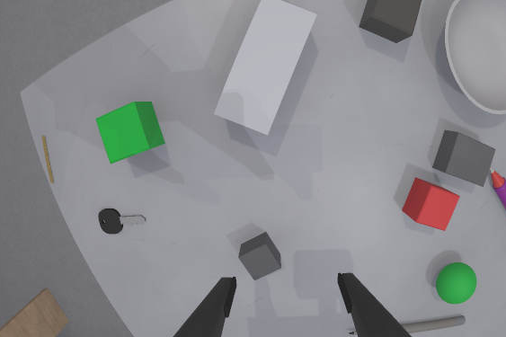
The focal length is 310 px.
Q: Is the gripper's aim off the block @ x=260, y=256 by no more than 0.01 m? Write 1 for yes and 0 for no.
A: 0
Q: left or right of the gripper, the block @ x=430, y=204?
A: Right
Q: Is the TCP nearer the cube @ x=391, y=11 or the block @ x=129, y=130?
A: The block
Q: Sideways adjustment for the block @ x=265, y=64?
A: 0.013 m left
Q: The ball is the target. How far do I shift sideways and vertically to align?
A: 0.148 m right and 0.053 m down
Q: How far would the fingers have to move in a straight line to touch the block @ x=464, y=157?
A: 0.166 m
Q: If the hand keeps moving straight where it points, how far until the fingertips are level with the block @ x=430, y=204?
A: 0.060 m
